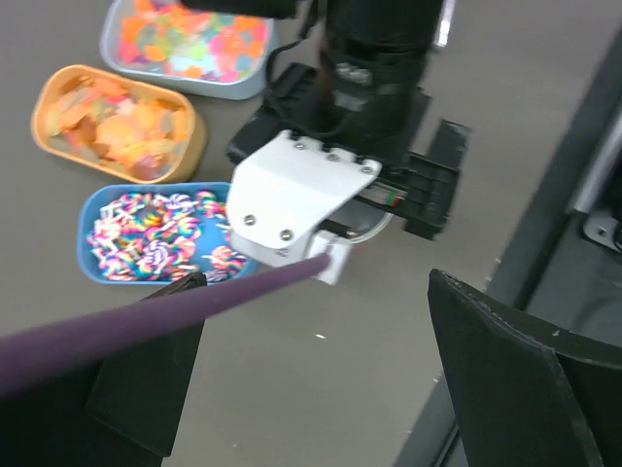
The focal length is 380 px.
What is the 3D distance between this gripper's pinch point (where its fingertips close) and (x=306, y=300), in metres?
0.248

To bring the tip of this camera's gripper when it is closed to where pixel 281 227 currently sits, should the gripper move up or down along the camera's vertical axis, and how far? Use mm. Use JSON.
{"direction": "up", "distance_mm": 22}

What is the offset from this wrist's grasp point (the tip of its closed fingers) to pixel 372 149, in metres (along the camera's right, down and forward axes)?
(0.031, -0.066, 0.063)

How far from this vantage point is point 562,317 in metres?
0.352

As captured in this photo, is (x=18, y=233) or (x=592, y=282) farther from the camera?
(x=18, y=233)

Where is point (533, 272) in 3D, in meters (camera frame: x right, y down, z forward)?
(0.213, 0.038, 0.370)

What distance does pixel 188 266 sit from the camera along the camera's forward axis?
15.45 inches

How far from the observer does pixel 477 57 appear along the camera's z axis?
1.298 ft

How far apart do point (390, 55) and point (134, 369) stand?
15.9cm

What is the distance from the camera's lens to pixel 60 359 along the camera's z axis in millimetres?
68

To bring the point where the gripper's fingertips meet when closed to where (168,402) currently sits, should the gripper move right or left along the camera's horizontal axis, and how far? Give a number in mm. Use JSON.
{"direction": "left", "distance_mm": 44}

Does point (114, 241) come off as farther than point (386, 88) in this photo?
Yes

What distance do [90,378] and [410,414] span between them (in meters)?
0.351

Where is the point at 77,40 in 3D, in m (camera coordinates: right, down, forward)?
(-0.300, -0.243, 0.472)

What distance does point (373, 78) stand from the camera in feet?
0.591

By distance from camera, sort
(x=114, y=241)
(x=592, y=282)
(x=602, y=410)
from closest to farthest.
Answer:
(x=602, y=410), (x=592, y=282), (x=114, y=241)

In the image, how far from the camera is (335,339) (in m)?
0.383

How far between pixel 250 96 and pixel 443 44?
0.214 m

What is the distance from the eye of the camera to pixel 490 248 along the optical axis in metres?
0.372

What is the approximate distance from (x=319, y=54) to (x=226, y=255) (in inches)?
9.96

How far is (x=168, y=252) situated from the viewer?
387 millimetres

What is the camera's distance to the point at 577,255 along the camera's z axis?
0.357m

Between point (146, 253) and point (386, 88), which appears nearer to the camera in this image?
point (386, 88)

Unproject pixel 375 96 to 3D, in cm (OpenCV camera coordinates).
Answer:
(3.0, -6.8, 18.9)

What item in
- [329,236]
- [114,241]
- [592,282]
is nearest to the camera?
[329,236]

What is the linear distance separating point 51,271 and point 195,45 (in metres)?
0.312

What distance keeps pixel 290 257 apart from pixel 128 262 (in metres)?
0.275
